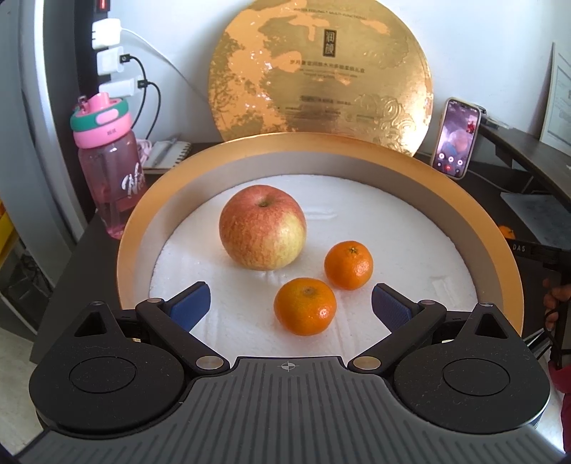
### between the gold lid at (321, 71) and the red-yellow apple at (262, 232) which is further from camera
The gold lid is deeper.

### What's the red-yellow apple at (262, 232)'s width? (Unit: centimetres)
The red-yellow apple at (262, 232): about 7.8 centimetres.

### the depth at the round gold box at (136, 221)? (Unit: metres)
0.205 metres.

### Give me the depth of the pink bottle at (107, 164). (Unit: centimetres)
22.7 centimetres.

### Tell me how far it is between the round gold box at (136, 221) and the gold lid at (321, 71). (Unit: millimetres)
~327 millimetres

